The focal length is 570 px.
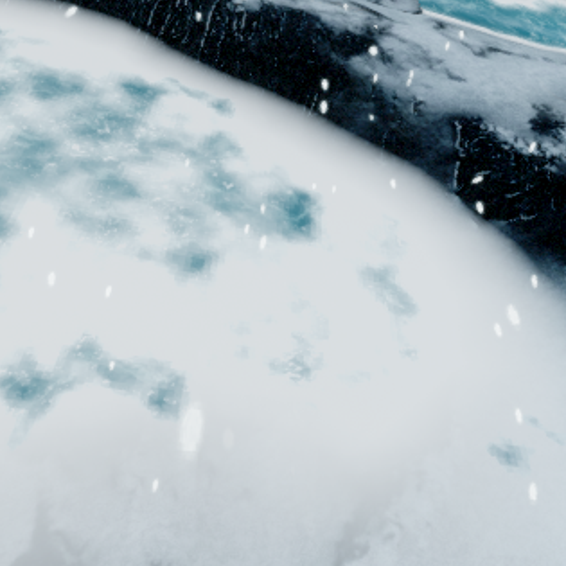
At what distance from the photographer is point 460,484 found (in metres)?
3.89

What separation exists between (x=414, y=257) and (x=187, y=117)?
2.55 meters

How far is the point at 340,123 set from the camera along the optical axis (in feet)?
18.9

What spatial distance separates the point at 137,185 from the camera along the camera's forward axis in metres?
4.94

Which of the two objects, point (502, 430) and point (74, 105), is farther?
point (74, 105)

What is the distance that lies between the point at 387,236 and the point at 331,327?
1188 millimetres

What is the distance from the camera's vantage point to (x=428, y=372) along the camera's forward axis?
175 inches

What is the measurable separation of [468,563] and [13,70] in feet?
18.0

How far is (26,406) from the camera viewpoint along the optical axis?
11.8ft

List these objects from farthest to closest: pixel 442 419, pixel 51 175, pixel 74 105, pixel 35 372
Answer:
pixel 74 105 → pixel 51 175 → pixel 442 419 → pixel 35 372

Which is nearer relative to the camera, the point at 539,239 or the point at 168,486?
the point at 168,486

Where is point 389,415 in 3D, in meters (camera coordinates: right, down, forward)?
(0.75, 0.90, 4.16)

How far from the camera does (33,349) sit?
12.6 ft

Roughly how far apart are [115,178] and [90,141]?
512 mm

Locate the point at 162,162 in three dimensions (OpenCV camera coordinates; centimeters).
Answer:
(-108, -111, 516)

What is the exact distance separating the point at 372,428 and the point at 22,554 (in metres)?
2.17

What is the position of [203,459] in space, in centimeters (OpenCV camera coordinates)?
(-46, 102, 360)

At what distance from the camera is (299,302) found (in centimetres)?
460

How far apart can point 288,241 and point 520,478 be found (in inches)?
97.2

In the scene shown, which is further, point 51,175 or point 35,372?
point 51,175

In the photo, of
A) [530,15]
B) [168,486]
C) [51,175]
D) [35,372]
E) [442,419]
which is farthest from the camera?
[530,15]

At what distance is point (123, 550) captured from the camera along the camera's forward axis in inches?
125

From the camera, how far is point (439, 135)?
5822 millimetres
